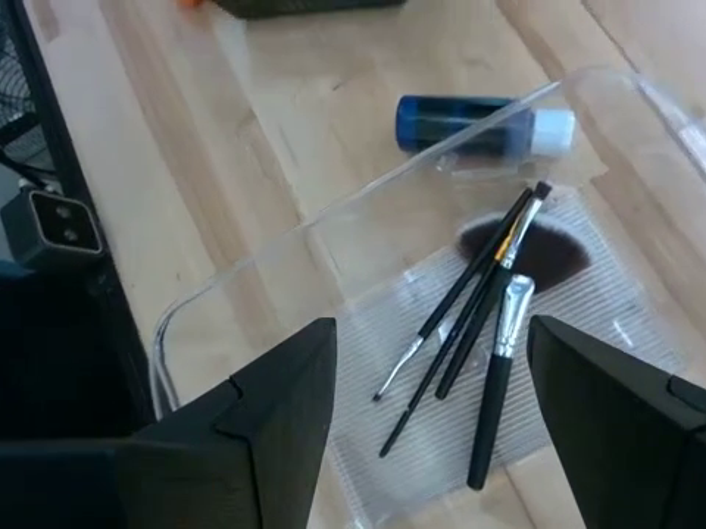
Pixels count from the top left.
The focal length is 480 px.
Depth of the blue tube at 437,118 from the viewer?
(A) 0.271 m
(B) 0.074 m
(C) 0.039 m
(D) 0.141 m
A
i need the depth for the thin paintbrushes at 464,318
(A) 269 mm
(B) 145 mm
A
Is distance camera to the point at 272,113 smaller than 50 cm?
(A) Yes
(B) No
A
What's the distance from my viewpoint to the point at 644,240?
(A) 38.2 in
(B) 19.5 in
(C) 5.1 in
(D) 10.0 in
D
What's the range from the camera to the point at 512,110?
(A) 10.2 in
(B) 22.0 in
A
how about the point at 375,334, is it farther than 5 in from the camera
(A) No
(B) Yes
B
